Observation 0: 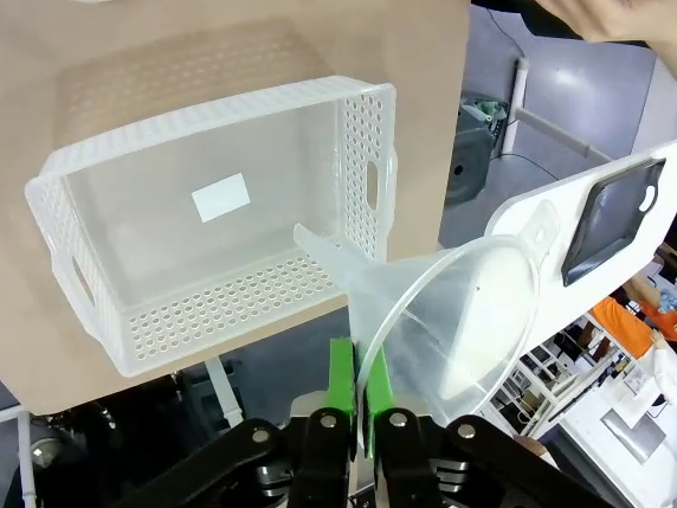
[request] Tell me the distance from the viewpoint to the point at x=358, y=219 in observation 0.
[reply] 17.7 in
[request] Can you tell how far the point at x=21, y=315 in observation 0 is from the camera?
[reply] 13.4 in
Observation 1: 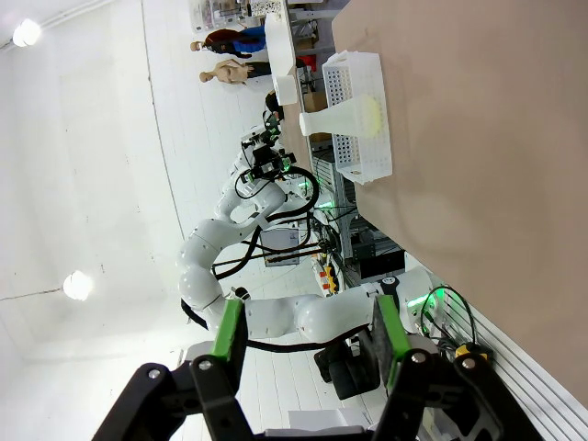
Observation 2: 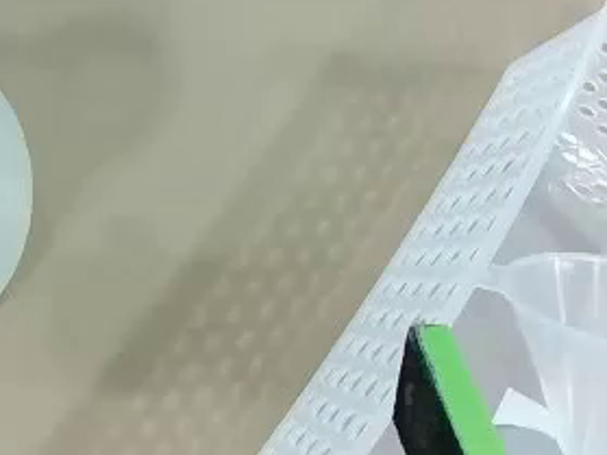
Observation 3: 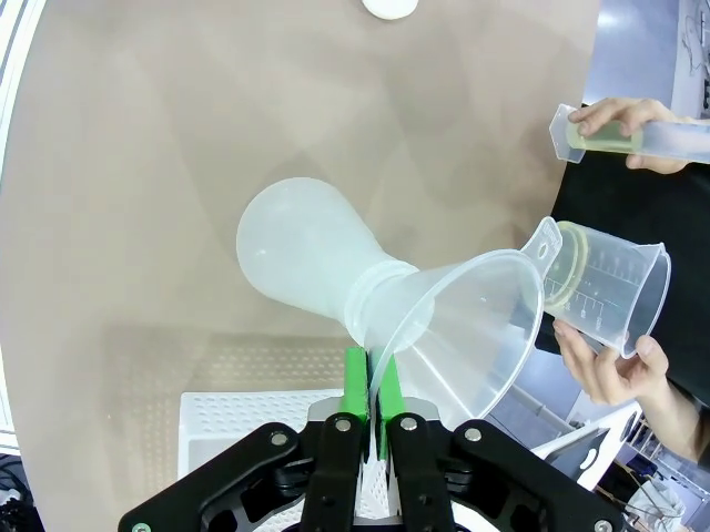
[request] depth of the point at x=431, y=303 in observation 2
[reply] 9.0 in
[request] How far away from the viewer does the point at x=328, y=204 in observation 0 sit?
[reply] 18.1 in
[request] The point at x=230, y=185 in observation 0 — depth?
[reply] 15.3 in
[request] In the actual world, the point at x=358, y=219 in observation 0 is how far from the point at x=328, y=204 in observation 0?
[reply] 1.5 in
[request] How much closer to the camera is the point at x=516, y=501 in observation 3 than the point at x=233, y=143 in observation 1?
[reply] 156.8 in
